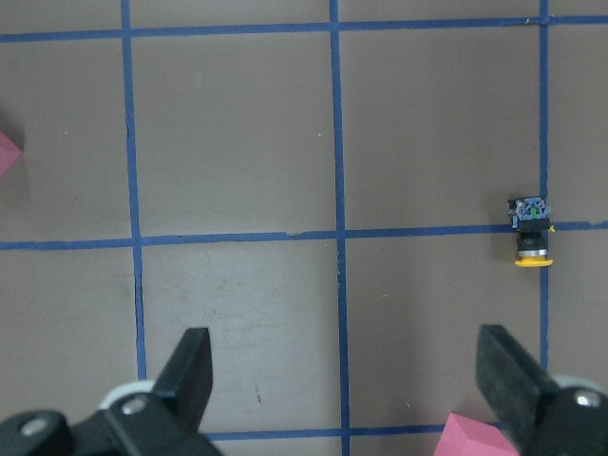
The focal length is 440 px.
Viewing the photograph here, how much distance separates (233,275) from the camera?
0.515 m

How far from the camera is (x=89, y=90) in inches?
19.80

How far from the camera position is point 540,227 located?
488 millimetres

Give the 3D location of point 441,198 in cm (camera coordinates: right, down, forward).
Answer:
(15.0, -3.3, 51.4)

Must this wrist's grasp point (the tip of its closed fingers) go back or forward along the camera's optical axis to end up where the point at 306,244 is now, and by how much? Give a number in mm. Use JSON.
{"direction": "forward", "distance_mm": 355}

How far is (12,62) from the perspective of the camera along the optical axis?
1.641 feet

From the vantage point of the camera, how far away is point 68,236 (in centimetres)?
51.0

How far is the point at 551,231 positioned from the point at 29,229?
1.983ft

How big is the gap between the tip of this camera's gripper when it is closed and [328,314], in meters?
0.365

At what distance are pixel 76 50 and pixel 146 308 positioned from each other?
30.4 centimetres

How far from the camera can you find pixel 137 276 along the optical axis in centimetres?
51.4

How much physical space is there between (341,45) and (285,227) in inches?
8.55

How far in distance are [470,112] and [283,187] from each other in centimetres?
23.2

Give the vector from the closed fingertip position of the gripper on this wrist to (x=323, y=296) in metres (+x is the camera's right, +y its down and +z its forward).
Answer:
(0.002, 0.043, 0.358)

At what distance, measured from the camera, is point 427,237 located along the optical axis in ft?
1.692

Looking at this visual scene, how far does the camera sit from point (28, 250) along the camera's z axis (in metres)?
0.511

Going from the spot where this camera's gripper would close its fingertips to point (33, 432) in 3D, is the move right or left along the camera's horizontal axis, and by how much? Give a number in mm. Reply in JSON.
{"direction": "left", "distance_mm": 68}

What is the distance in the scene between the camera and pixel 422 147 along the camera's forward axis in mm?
511

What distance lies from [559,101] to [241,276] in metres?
0.419

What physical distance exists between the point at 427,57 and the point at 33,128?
45.5 centimetres

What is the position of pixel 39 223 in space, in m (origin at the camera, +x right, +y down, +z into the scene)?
(-0.313, -0.004, 0.509)

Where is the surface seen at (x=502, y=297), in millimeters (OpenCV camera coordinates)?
(223, 83, 520)
